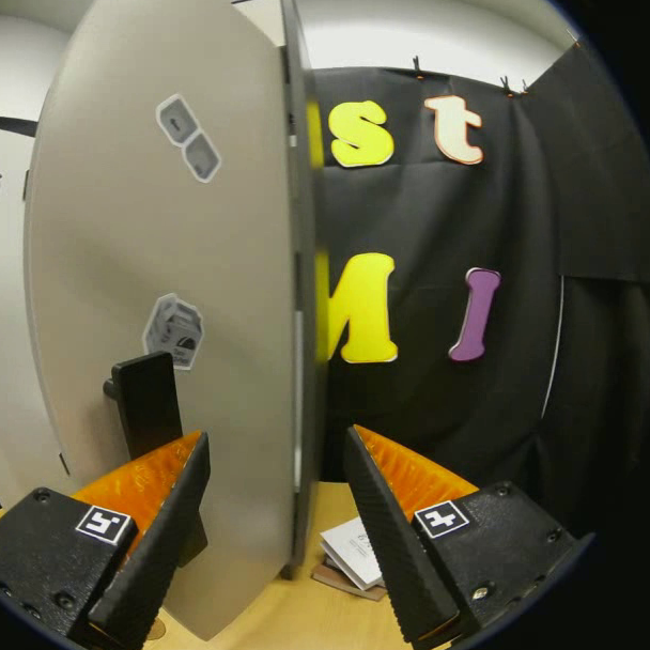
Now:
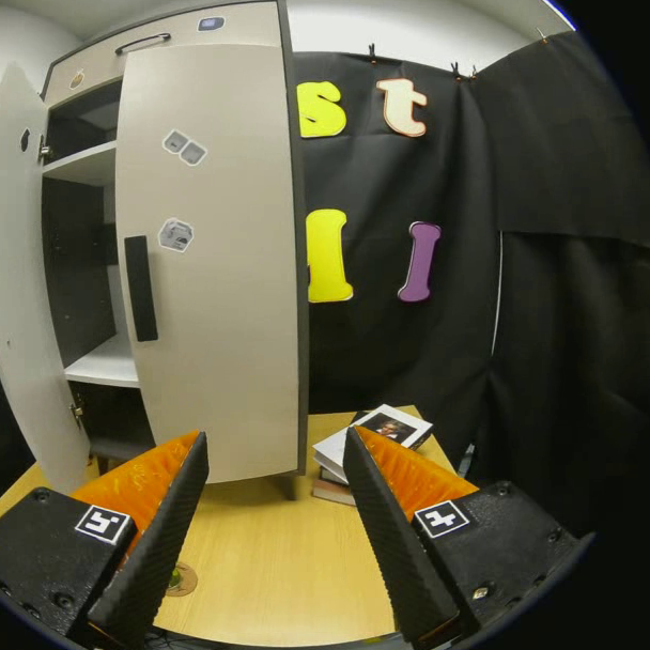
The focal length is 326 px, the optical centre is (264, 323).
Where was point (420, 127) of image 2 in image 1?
[476, 153]
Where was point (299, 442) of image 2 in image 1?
[295, 540]
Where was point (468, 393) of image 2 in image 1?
[511, 459]
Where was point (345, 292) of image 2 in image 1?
[389, 352]
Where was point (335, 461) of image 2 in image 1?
[338, 550]
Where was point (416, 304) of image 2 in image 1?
[467, 364]
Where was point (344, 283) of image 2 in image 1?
[388, 342]
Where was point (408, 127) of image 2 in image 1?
[463, 153]
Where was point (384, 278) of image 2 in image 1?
[434, 335]
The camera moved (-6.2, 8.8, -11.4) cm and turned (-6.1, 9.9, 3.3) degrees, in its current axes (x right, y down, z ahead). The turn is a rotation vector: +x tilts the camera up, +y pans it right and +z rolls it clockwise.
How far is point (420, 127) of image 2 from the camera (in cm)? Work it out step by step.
Match in image 1: (476, 153)
Lens distortion: too large to triangulate
Depth ≈ 78.3 cm
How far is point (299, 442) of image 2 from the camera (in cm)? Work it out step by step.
Match in image 1: (295, 540)
Lens distortion: too large to triangulate
Depth ≈ 51.3 cm
